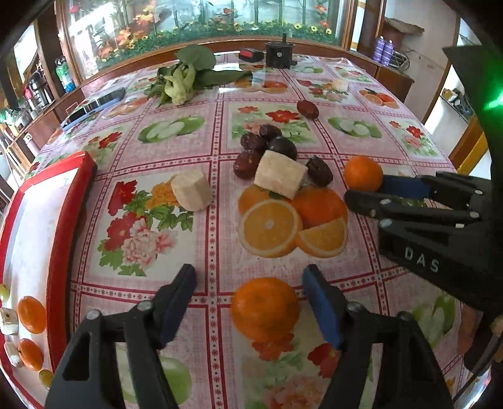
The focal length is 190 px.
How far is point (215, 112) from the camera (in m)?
0.21
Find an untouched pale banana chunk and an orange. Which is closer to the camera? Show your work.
Untouched pale banana chunk: pixel (280, 175), depth ≈ 13.2 cm
Orange: pixel (264, 305), depth ≈ 8.6 cm
Compare the depths: 8.6 < 13.2
Closer: orange
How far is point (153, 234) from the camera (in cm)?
13.4
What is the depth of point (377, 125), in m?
0.22
